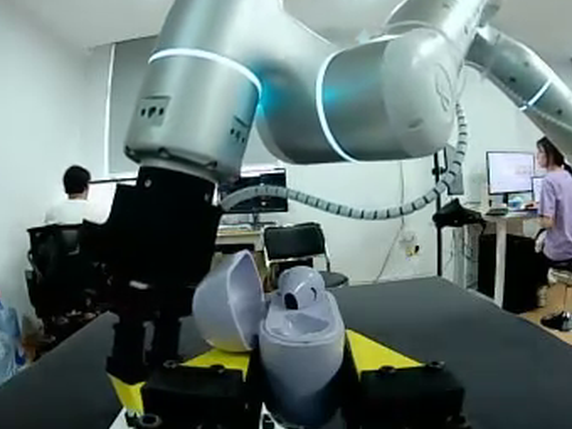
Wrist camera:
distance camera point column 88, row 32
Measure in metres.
2.475
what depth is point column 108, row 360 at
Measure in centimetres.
23.1
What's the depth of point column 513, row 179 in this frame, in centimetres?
242.6
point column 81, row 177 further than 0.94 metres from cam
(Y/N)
Y
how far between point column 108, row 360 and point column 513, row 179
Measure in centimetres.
297.5
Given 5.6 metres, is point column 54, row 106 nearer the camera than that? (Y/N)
Y
